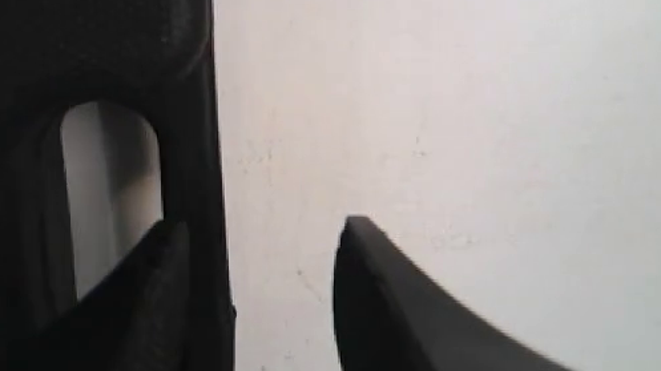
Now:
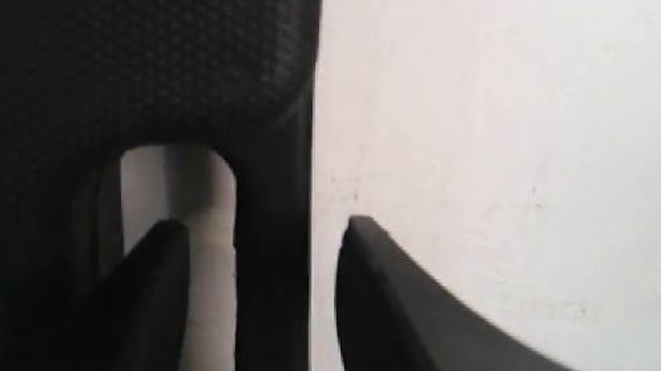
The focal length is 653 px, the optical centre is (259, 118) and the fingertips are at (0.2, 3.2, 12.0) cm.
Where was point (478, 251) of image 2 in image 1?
[375, 196]
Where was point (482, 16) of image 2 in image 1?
out of view
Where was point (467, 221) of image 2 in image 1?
[364, 171]
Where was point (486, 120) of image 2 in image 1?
[371, 83]
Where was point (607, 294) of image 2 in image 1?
[487, 225]
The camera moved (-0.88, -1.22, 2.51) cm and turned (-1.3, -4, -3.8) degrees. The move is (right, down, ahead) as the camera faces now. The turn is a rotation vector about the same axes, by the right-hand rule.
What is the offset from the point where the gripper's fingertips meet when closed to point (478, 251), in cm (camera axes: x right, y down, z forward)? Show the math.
Match in image 1: (375, 196)
Lens distortion: small
With the camera's turn undone = (375, 196) rotated by (1.3, 4, 3.8) degrees = (417, 191)
Disparity in x = 417 − 478 = -61 px
Pixels from centre = 417 − 259 = 158 px
Depth = (focal length × move right − pixels from centre × move ahead) / disparity = (653 × (-0.88) − 158 × 2.51) / (-61) = (-574.64 − 396.58) / (-61) = -971.22 / (-61) = 15.9 cm
Right of the camera = (x − centre x) × depth / focal length = (478 − 259) × 15.9 / 653 = 5.3 cm
Down from the camera = (y − centre y) × depth / focal length = (251 − 118) × 15.9 / 653 = 3.2 cm
Offset = (right, down, depth) − fingertips = (5.3, 3.2, 15.9) − (0.2, 3.2, 12.0) = (5.1, 0.0, 3.9) cm
Between the fingers? no
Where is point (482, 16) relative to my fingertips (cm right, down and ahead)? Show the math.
Match in image 1: out of view, so can't triangulate
Depth ≈ 15.1 cm
Right of the camera = (x − centre x) × depth / focal length = (482 − 259) × 15.1 / 653 = 5.2 cm
Down from the camera = (y − centre y) × depth / focal length = (16 − 118) × 15.1 / 653 = -2.4 cm
Offset = (right, down, depth) − fingertips = (5.2, -2.4, 15.1) − (0.2, 3.2, 12.0) = (5.0, -5.6, 3.1) cm
Between the fingers? no
